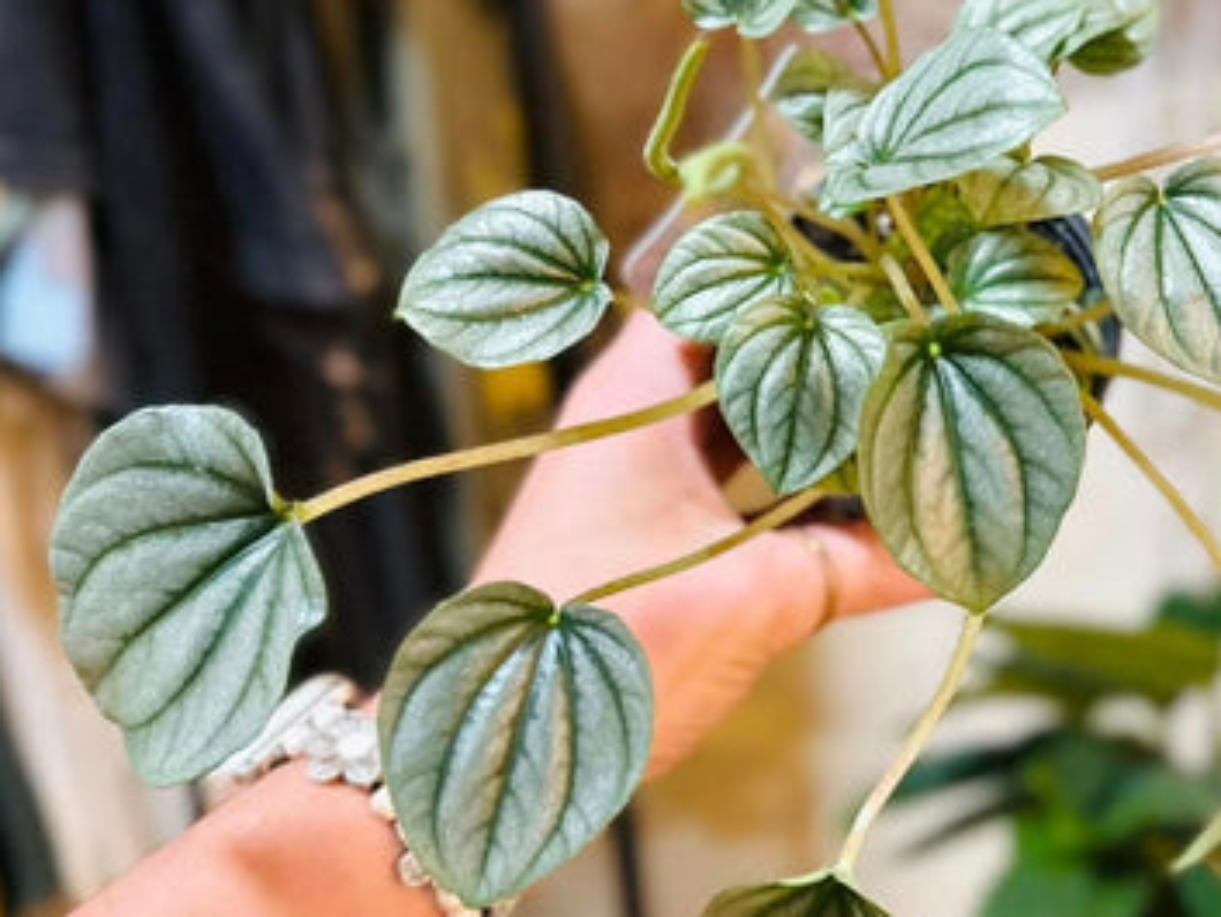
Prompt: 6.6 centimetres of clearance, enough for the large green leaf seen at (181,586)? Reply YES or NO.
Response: YES.

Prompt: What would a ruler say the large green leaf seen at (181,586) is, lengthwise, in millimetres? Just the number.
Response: 59

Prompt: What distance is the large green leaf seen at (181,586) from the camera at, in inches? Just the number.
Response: 16.9

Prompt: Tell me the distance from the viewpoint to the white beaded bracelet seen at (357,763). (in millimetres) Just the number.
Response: 505

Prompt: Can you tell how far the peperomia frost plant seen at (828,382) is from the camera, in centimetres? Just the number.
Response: 43.3

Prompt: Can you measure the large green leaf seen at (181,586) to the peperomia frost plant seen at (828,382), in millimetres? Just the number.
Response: 109

